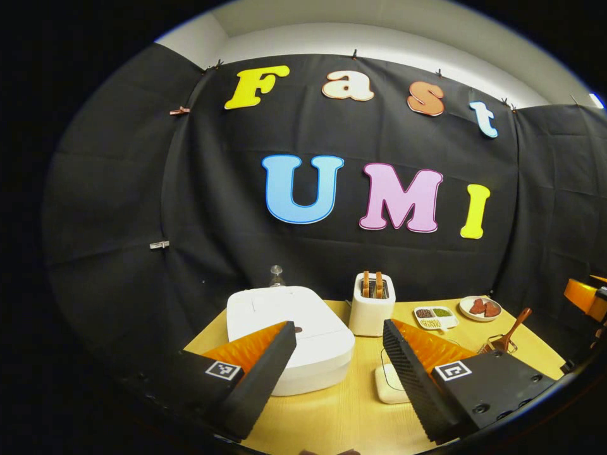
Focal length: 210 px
| point column 290, row 263 depth (from camera) | 82.7 centimeters |
| point column 467, row 177 depth (from camera) | 61.9 centimeters |
| point column 358, row 146 depth (from camera) | 71.0 centimeters |
| point column 429, row 170 depth (from camera) | 67.4 centimeters |
| point column 449, row 296 depth (from camera) | 71.4 centimeters |
| point column 441, row 172 depth (from camera) | 64.5 centimeters |
| measured depth of point column 360, row 238 | 78.1 centimeters |
| range point column 441, row 172 to point column 290, row 263 | 75.8 centimeters |
